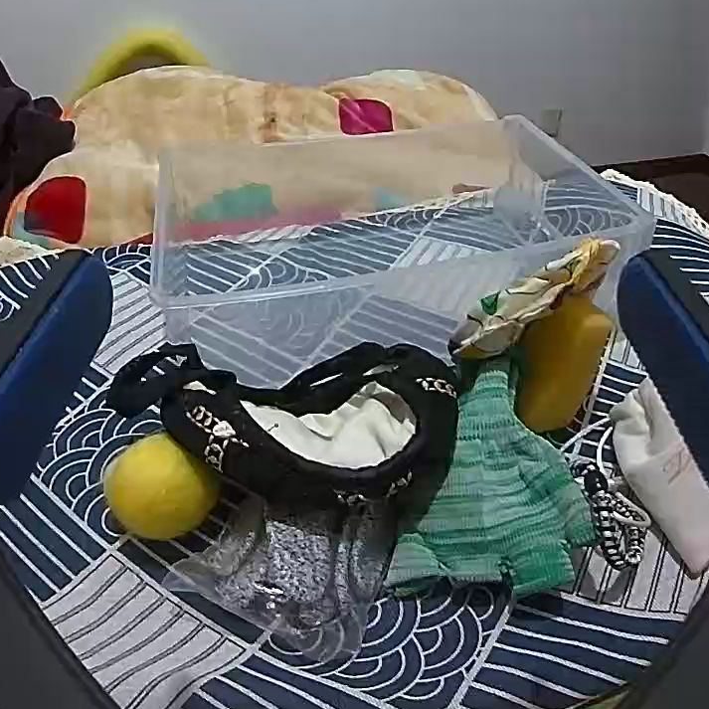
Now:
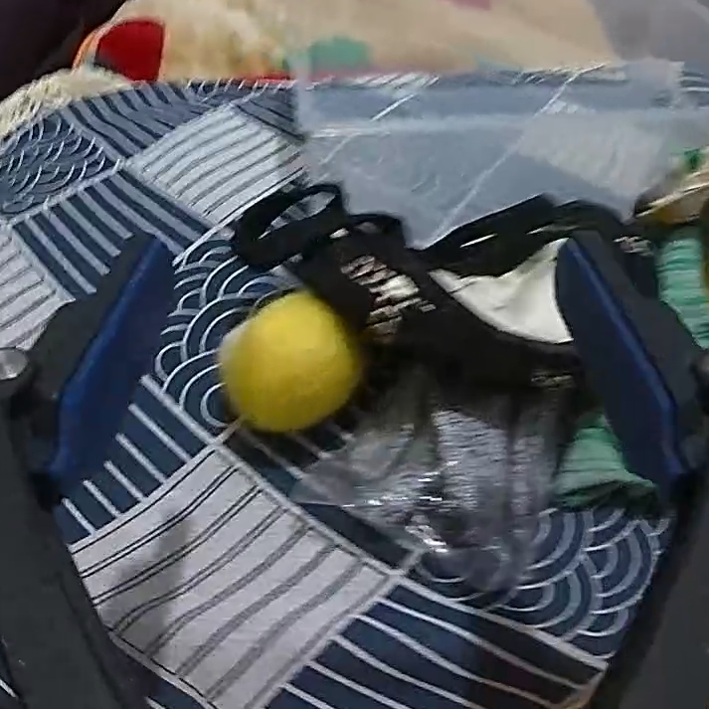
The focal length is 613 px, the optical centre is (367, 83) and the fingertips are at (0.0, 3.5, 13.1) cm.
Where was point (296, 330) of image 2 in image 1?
[153, 460]
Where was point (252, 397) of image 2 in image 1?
[125, 511]
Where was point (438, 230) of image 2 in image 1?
[295, 371]
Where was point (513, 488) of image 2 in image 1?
[336, 581]
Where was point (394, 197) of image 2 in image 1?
[259, 345]
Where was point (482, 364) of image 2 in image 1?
[297, 487]
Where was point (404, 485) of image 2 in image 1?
[247, 579]
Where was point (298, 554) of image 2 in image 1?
[177, 631]
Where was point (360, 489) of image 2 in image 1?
[219, 582]
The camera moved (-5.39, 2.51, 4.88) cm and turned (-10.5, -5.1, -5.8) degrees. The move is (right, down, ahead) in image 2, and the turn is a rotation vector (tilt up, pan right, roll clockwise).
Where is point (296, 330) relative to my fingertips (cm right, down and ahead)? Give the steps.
In image 1: (153, 460)
Lens distortion: too large to triangulate
Estimated depth ≈ 16.8 cm
Right of the camera ≈ -2.1 cm
Down from the camera ≈ 7.2 cm
Offset = (right, down, depth) − fingertips = (-2.1, 7.2, 16.8) − (0.0, 3.5, 13.1) = (-2.1, 3.7, 3.7) cm
Would the fingertips close on that exact spot? no
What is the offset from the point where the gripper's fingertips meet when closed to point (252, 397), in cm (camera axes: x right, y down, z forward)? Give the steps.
In image 1: (125, 511)
Lens distortion: too large to triangulate
Estimated depth ≈ 16.3 cm
Right of the camera ≈ -3.4 cm
Down from the camera ≈ 9.4 cm
Offset = (right, down, depth) − fingertips = (-3.4, 9.4, 16.3) − (0.0, 3.5, 13.1) = (-3.4, 5.9, 3.2) cm
Would the fingertips close on that exact spot? no
